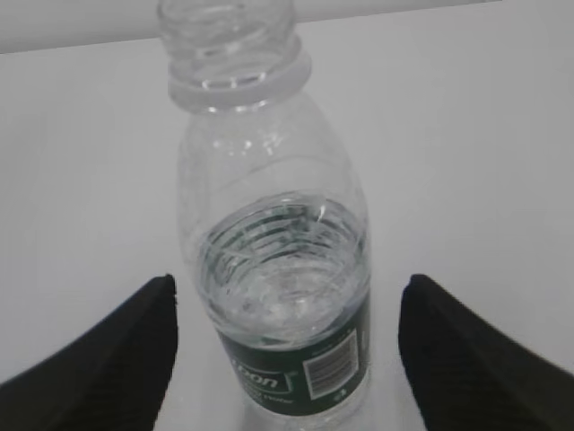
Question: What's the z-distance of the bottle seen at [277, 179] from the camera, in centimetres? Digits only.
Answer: 31.4

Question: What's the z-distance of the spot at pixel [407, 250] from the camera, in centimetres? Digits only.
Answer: 25.1

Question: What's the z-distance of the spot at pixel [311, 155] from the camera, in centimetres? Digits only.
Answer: 32.7

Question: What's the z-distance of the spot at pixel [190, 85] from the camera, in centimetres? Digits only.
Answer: 43.4

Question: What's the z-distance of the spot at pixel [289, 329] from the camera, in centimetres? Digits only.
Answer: 13.0

